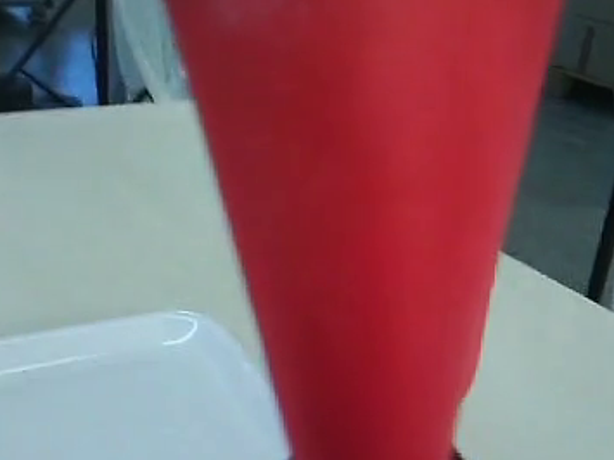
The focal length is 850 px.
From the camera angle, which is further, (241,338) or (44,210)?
(44,210)

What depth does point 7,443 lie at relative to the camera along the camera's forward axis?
369 mm

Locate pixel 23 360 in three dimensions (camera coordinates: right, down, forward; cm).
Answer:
(-13.7, 6.3, 42.1)

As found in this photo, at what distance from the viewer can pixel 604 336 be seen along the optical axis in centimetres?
49.2

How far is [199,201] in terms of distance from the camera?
2.061 feet

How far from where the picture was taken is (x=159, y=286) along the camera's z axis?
50.7cm

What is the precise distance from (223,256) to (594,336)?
0.233m

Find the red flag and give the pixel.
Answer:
(372, 218)

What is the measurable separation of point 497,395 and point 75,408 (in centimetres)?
20.5

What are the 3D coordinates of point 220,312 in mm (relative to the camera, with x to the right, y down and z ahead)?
(-49, 47, 485)

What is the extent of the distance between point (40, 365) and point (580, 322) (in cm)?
30.5

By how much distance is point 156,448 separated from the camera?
1.220 feet

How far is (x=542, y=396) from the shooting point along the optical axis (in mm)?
432

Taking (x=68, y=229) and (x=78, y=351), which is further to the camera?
(x=68, y=229)

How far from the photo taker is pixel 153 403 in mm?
401

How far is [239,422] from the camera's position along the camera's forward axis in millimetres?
391

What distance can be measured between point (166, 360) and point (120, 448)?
0.230 feet
